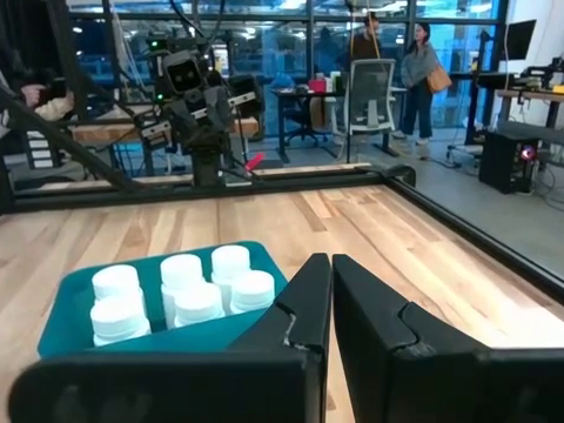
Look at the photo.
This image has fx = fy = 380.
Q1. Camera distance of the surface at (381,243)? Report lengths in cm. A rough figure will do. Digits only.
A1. 54

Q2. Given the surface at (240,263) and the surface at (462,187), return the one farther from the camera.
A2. surface at (462,187)

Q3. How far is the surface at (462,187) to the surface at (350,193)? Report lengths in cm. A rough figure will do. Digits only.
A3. 315

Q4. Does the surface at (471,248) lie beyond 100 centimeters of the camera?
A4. No.

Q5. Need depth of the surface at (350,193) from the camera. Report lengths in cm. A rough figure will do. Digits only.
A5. 75

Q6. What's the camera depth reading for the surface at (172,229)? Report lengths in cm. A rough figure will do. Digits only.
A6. 61

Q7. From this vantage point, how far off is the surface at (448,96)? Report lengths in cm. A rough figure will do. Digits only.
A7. 474

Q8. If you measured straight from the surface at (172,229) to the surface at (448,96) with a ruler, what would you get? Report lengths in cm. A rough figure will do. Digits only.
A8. 495

